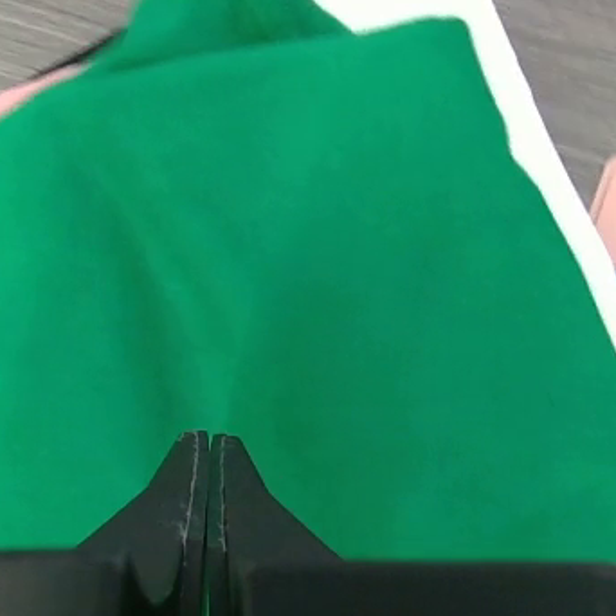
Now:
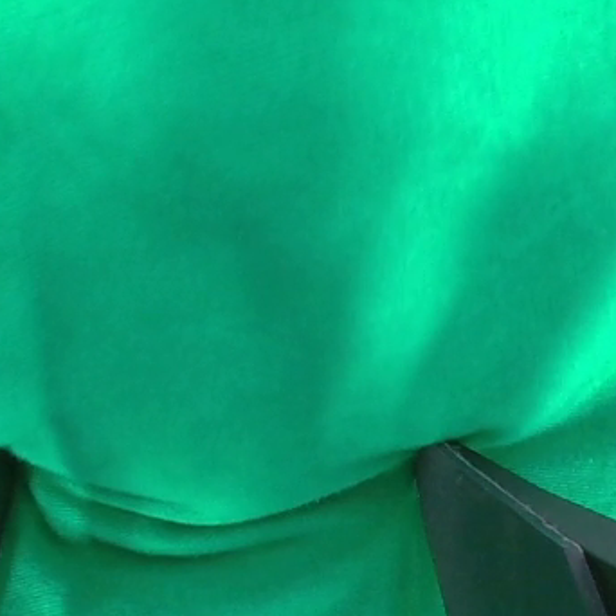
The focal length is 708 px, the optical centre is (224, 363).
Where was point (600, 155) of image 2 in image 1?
out of view
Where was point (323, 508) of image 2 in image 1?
out of view
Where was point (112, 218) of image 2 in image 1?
out of view
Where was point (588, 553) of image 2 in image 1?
on the gripper
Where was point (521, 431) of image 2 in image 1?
out of view
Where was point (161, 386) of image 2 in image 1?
out of view
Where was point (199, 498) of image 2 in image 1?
out of view
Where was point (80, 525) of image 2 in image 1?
out of view
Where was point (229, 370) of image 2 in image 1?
out of view
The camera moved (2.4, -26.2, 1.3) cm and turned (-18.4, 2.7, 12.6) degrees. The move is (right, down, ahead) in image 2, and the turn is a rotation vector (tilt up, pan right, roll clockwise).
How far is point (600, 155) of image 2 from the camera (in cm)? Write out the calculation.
Match in image 1: out of view, so can't triangulate
Depth ≈ 11.0 cm
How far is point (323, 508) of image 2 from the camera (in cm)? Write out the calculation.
Match in image 1: out of view, so can't triangulate
Depth ≈ 13.7 cm
